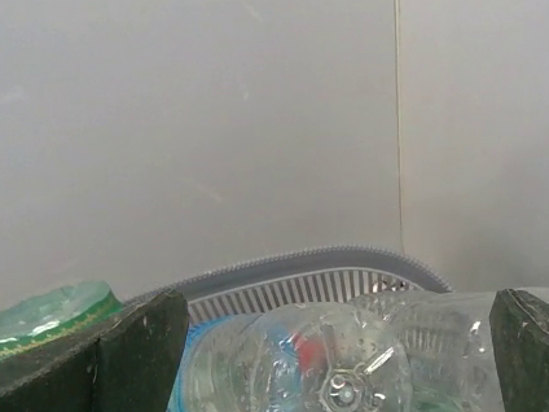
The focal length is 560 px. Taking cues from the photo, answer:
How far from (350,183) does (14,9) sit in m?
0.294

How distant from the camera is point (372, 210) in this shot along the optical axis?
55.9 centimetres

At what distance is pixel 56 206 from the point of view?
16.36 inches

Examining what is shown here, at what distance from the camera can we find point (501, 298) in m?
0.133

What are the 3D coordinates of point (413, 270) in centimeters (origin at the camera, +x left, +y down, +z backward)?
(-8.4, 3.8, -32.9)

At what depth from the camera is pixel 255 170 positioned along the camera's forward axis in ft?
1.542

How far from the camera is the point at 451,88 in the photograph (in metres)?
0.392

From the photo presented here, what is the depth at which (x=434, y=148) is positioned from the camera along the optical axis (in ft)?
1.474

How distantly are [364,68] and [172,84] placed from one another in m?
0.152

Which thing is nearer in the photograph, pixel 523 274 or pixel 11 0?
pixel 11 0

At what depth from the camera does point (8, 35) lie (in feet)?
1.127

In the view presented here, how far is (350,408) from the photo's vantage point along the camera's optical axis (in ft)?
0.685

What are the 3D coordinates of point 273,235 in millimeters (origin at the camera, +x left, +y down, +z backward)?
(-1, 27, -520)

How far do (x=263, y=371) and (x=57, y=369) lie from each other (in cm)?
13.8

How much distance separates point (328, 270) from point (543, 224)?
0.144m

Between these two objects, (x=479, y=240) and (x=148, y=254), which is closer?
(x=479, y=240)

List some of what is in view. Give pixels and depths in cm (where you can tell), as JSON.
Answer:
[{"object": "clear bottle", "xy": [324, 391]}, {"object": "green-capped bottle", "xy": [45, 315], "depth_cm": 28.8}]

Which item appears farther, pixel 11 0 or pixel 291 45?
pixel 291 45
